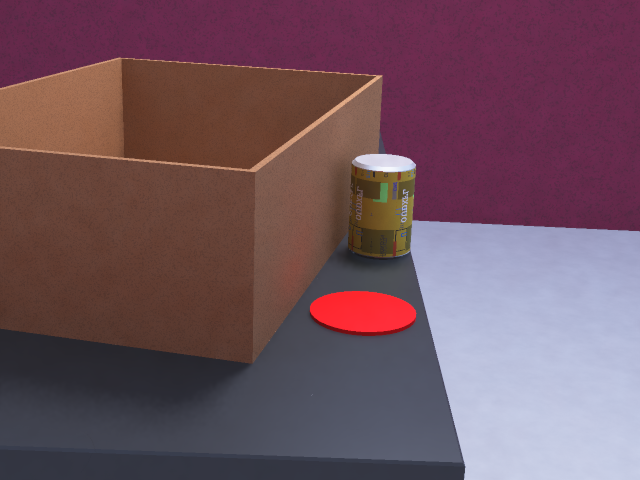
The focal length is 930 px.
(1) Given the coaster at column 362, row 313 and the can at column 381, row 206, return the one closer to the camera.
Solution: coaster
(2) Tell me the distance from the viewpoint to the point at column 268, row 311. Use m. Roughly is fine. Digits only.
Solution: 0.8
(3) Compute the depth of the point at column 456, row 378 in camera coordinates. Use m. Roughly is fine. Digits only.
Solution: 2.5
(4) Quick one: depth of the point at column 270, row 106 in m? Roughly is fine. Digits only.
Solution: 1.4
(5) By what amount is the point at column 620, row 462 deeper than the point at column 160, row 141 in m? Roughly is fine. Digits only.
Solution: 0.7
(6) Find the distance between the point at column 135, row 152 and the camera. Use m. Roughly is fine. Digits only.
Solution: 1.4
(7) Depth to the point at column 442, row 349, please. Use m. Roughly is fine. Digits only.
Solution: 2.7
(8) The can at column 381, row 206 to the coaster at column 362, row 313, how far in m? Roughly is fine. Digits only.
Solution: 0.2
